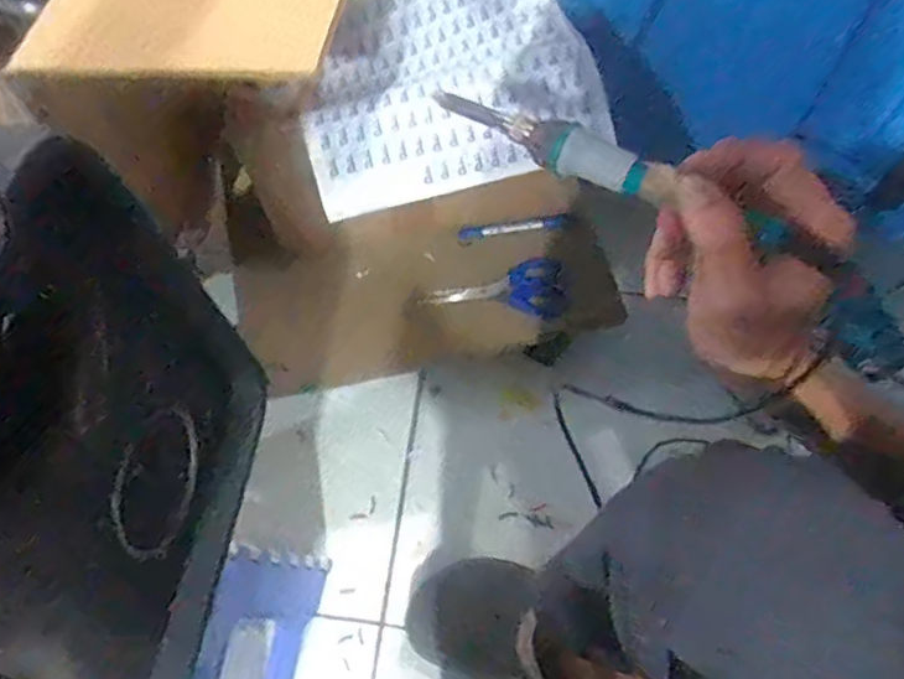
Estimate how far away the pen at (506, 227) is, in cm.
79.8
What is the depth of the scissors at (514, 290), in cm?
78.9
